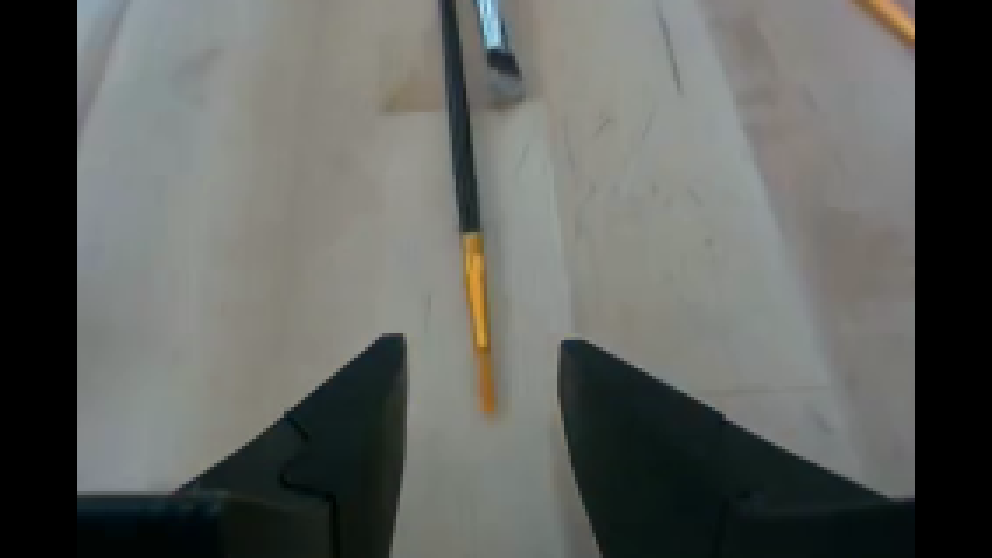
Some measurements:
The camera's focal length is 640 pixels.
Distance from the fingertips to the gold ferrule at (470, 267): 0.03 metres.
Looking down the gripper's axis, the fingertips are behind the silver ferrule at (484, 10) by 0.09 metres.
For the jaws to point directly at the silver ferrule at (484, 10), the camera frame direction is up.
